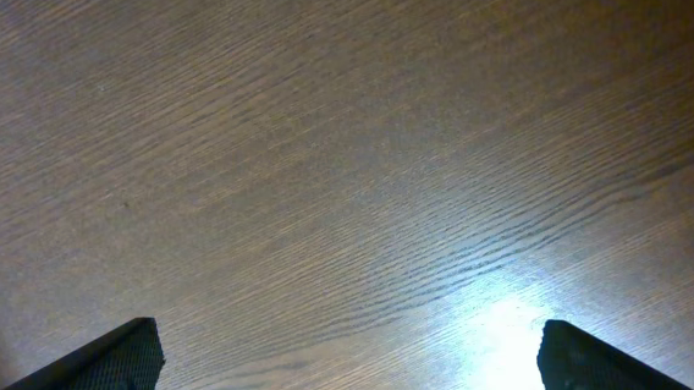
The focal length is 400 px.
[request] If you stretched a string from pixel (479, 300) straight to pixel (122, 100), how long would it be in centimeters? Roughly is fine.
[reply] 28
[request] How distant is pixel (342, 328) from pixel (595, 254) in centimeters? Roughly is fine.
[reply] 19
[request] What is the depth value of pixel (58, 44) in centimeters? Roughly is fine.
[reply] 24
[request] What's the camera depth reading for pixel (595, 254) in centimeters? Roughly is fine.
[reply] 29
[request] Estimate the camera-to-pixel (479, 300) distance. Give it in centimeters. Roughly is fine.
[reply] 29
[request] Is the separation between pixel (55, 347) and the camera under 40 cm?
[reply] yes
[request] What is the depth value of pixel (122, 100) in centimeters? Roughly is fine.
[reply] 25
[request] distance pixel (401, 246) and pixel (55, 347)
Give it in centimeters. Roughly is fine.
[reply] 25
